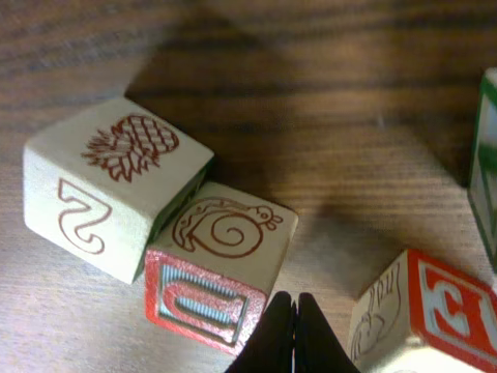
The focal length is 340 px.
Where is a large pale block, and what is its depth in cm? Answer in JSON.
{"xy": [114, 166], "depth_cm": 7.7}
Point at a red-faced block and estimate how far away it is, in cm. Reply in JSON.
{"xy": [215, 254], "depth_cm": 8.0}
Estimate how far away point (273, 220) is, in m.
0.093
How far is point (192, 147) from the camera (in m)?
0.090
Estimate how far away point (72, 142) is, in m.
0.077
